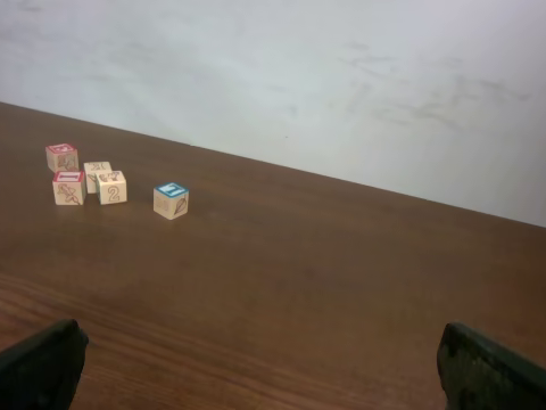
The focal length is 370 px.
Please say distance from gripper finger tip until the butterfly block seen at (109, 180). roughly 39.5 centimetres
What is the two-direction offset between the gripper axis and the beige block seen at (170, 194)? left by 10.8 centimetres / down by 9.9 centimetres
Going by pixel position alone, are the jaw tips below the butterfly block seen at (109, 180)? yes
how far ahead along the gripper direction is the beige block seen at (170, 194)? roughly 32.8 centimetres
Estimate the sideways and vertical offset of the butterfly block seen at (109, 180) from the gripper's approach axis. left by 18.2 centimetres / down by 8.7 centimetres
